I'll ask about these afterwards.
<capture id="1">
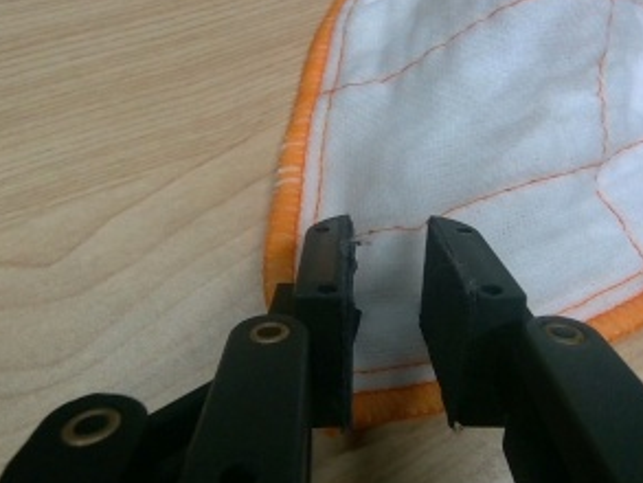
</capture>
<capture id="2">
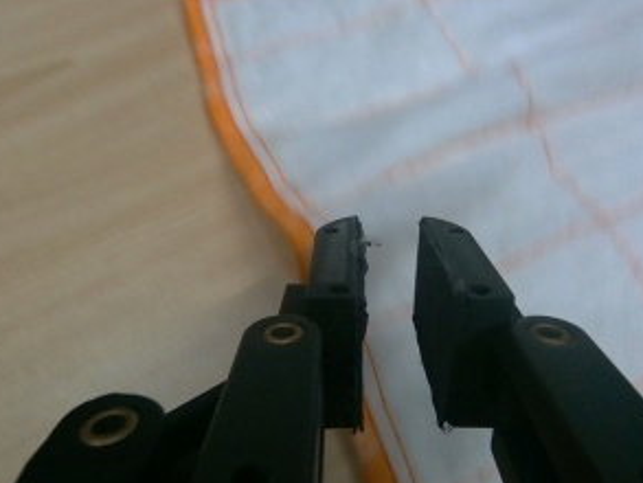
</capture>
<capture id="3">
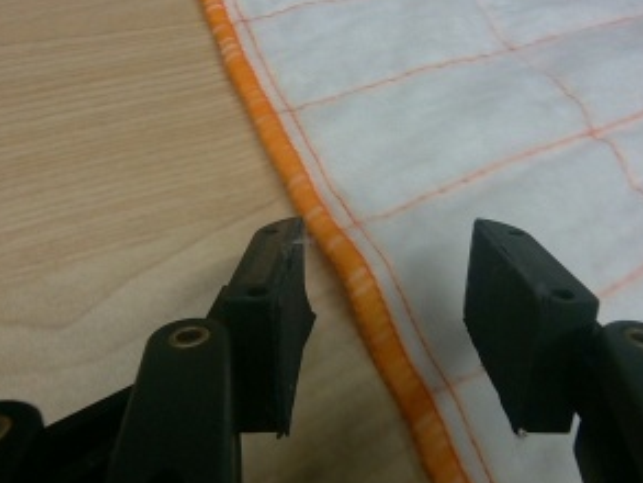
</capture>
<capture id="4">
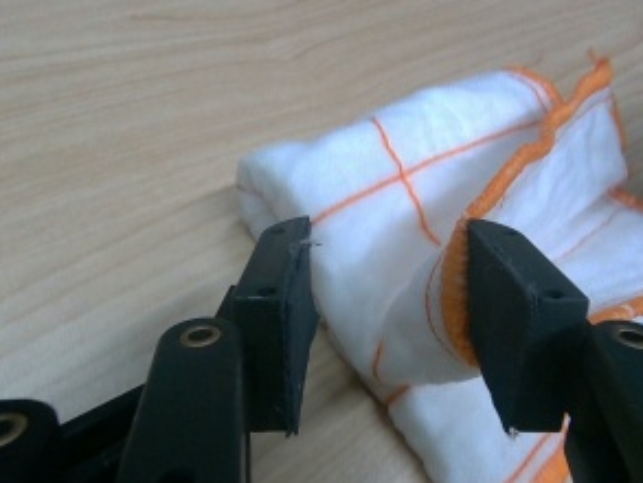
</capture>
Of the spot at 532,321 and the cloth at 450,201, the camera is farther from the cloth at 450,201.
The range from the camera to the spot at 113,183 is 6.3 inches.
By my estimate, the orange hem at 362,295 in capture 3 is 4.5 inches from the camera.
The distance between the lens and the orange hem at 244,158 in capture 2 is 6.4 inches.
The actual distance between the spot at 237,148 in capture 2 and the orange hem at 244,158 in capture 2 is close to 0.2 inches.
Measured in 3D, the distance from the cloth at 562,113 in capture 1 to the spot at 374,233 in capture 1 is 2.8 inches.
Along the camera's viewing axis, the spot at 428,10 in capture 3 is 6.8 inches out.
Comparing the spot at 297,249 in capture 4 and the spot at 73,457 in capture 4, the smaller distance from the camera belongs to the spot at 73,457 in capture 4.
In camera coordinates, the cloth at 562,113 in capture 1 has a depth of 5.2 inches.
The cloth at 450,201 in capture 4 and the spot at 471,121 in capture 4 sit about 1.4 inches from each other.
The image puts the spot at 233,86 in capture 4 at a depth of 7.7 inches.
